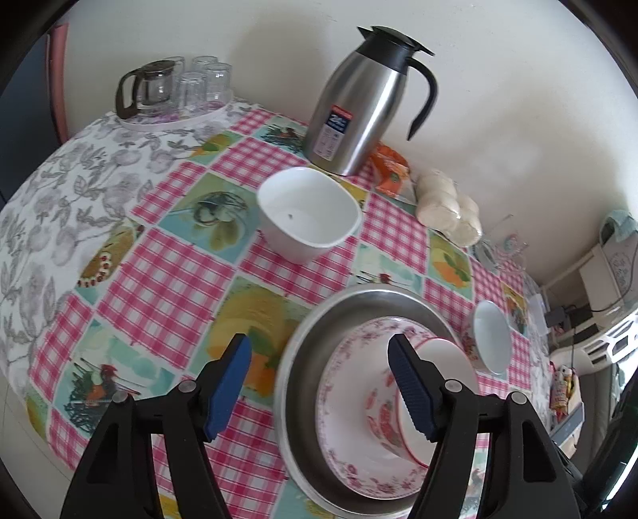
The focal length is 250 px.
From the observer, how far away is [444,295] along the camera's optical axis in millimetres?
357

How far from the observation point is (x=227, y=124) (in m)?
0.386

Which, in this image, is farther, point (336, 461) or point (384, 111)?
point (384, 111)

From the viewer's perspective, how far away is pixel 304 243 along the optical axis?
9.10 inches

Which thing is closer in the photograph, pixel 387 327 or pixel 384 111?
pixel 387 327

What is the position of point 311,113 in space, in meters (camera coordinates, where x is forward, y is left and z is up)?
(0.465, 0.015, 0.360)

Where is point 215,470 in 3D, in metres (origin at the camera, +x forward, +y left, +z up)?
(0.153, 0.092, -0.176)

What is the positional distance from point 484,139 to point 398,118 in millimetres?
204

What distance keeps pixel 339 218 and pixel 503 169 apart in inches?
18.32

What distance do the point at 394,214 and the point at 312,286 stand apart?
0.218m

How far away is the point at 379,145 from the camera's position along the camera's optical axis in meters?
0.432

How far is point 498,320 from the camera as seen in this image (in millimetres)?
311

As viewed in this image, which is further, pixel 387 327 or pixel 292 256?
pixel 292 256

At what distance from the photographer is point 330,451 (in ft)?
0.500

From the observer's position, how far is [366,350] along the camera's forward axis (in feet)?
0.734

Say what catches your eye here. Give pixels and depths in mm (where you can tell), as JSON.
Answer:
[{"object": "plain white square bowl", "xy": [309, 213], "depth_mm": 328}, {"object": "glass pot", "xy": [155, 89]}]

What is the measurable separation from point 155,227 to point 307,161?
277mm

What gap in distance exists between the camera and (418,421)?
2.86 inches
